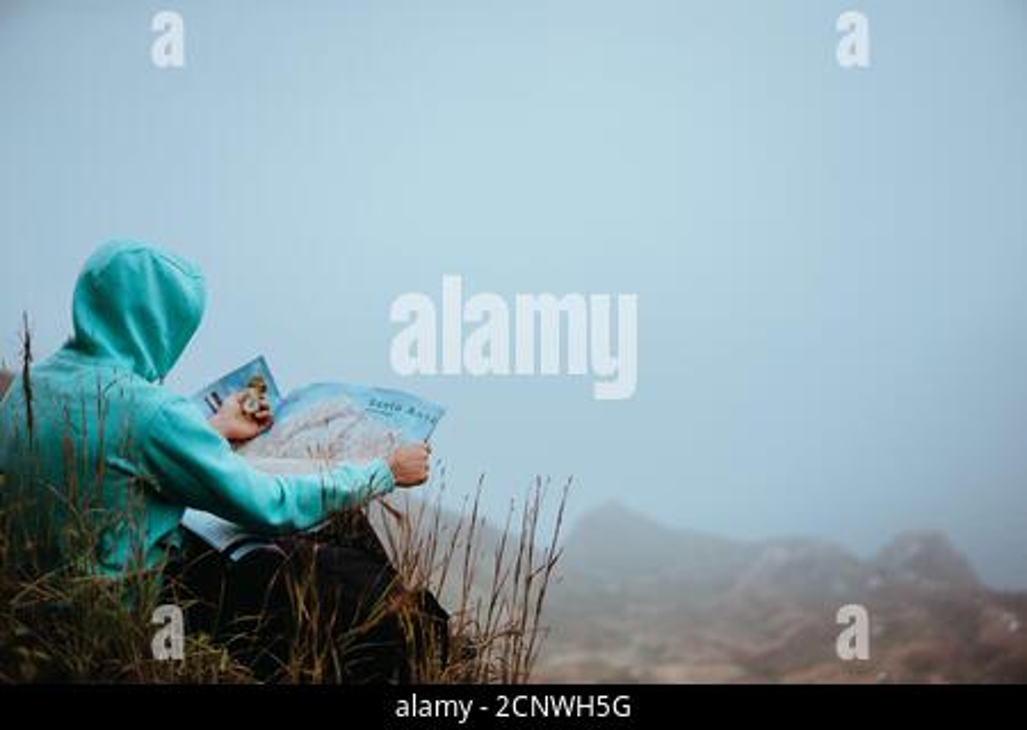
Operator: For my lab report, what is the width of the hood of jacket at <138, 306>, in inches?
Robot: 10.4 in
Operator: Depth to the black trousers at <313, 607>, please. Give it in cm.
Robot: 329.0 cm
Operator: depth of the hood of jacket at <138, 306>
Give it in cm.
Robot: 335.8 cm
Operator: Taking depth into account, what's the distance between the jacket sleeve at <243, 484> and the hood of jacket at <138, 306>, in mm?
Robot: 459 mm
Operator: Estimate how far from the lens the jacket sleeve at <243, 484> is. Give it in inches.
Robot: 125.8 in
